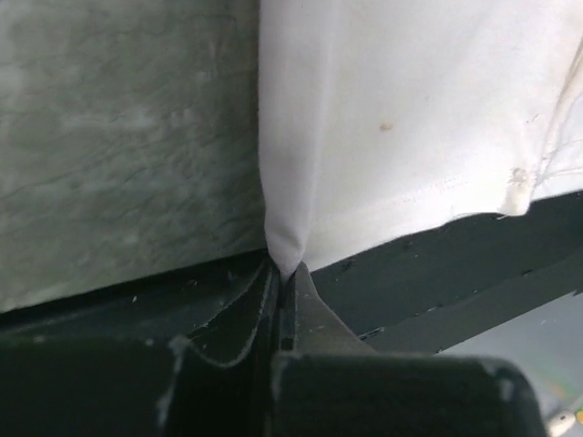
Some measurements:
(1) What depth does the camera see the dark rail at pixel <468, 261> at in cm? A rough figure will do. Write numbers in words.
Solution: twenty-two centimetres
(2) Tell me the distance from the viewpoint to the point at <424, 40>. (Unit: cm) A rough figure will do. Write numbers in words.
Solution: thirteen centimetres
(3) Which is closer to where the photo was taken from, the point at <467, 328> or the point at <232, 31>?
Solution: the point at <232, 31>
